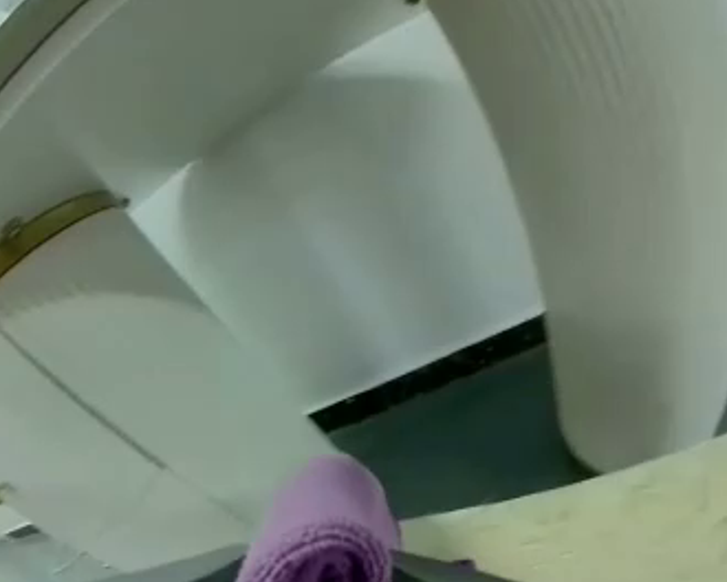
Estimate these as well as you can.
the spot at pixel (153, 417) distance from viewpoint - 26 centimetres
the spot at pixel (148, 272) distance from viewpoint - 32 centimetres
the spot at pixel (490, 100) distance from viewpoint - 31 centimetres
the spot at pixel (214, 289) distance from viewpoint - 68 centimetres
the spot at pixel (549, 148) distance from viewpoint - 28 centimetres
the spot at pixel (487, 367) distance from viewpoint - 81 centimetres
